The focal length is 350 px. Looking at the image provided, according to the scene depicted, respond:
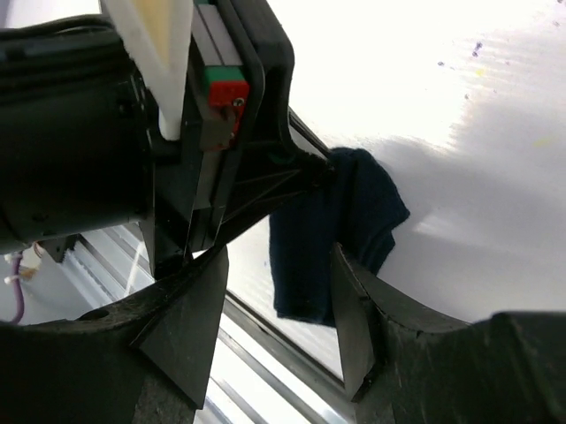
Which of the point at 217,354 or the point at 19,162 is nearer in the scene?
the point at 19,162

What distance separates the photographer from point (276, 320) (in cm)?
21.7

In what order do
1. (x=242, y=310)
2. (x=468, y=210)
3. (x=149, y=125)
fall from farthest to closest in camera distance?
1. (x=242, y=310)
2. (x=468, y=210)
3. (x=149, y=125)

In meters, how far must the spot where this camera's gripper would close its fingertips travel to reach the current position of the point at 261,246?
0.077

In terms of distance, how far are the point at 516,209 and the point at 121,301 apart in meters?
0.155

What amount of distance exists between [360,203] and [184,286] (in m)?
0.101

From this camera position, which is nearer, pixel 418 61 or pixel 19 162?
pixel 19 162

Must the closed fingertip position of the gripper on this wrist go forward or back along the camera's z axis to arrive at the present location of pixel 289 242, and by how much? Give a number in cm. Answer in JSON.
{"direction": "forward", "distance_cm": 3.7}

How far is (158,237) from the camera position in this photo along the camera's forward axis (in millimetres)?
100

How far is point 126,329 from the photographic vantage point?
63 millimetres

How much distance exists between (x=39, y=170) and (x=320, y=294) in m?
0.138

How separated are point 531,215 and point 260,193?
115 mm

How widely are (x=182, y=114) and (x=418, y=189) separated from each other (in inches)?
5.31

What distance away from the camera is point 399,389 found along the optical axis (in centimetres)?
6.0

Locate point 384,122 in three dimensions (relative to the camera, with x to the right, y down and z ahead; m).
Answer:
(0.050, -0.046, 0.183)

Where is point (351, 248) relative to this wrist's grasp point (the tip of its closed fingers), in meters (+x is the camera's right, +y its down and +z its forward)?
(0.036, 0.001, 0.023)

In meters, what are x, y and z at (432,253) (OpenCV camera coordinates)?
(0.069, 0.021, 0.167)

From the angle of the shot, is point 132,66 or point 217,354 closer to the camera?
point 132,66

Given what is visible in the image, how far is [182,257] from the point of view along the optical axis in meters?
0.121

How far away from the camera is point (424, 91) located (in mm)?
172

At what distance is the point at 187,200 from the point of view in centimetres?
9.0

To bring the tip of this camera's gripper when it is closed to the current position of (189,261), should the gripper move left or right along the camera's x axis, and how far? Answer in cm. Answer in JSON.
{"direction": "left", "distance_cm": 3.1}

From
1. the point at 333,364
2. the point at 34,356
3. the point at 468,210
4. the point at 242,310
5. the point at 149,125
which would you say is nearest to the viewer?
the point at 34,356

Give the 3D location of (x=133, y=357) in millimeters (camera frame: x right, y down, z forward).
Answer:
(-29, 27, 63)

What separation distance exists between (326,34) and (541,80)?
4.50 inches

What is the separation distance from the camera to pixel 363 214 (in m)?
0.170

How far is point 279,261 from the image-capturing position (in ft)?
0.623
